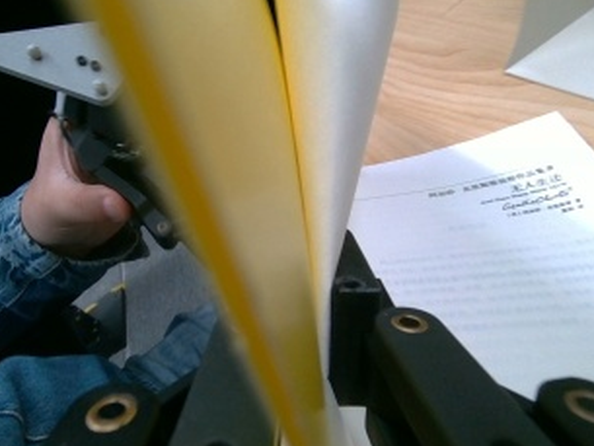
* **depth reading for the printed white page at (526, 254):** 0.207 metres
* **pixel (589, 287) z-depth:** 0.185 metres
* **camera range to pixel (460, 300):** 0.207 metres
* **pixel (540, 297) distance to camera:** 0.191 metres
